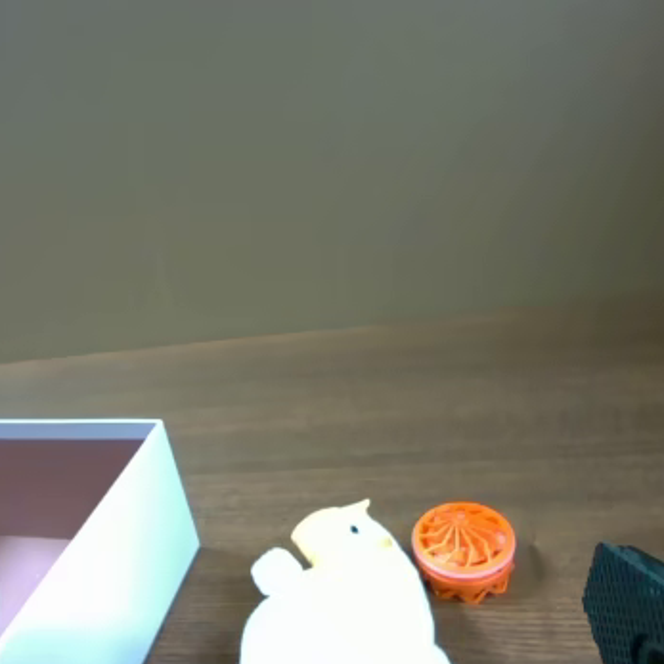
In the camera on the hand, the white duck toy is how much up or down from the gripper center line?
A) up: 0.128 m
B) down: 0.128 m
B
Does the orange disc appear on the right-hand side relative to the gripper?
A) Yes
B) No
A
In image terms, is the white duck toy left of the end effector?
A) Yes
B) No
B
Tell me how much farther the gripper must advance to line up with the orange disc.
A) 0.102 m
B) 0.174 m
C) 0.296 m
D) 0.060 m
B
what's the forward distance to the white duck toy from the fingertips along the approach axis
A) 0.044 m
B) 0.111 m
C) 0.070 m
B
